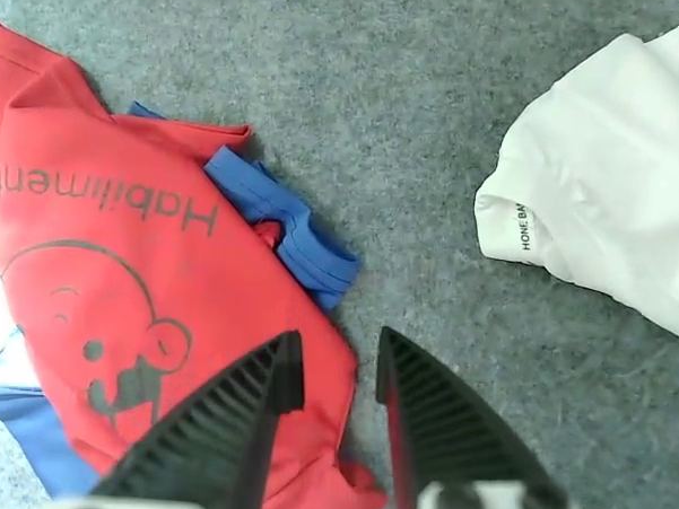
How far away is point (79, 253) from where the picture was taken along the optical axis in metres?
0.257

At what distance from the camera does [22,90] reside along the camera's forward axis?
276mm

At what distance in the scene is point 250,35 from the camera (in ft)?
0.978

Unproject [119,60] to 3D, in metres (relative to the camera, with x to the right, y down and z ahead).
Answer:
(-0.132, -0.116, 0.306)

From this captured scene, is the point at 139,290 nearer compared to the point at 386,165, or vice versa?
the point at 139,290

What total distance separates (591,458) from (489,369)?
0.067 m

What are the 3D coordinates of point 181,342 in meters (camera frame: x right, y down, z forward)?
(-0.080, 0.045, 0.257)

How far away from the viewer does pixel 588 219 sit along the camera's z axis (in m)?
0.245

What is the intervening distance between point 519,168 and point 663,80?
0.075 metres

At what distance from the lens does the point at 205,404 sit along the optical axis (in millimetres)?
102

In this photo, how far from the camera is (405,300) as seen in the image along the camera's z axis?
27.9cm

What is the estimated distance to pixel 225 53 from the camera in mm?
299

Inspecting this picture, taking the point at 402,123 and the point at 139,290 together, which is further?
the point at 402,123

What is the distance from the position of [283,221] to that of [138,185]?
76 millimetres

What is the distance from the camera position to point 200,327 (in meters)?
0.258

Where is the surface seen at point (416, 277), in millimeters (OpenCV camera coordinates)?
(42, 12, 279)

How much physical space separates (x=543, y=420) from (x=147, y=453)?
0.764 ft

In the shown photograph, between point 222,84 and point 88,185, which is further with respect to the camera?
point 222,84

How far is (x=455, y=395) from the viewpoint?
0.105 meters

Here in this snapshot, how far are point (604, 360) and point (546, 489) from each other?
0.713 feet

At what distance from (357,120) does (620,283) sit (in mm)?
160
